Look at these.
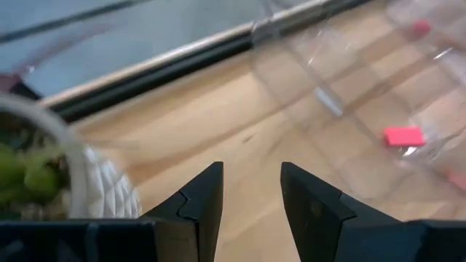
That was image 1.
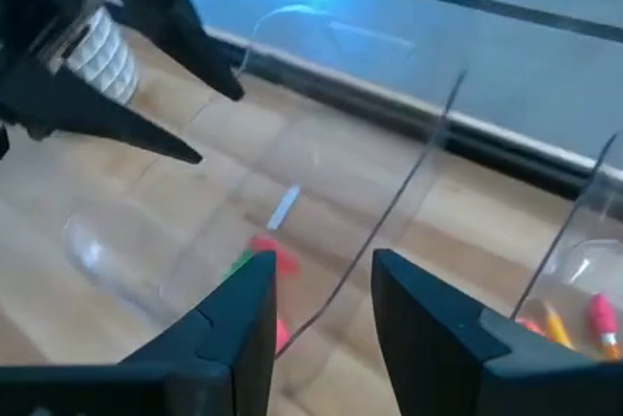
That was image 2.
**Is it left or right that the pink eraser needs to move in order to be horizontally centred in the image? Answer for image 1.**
left

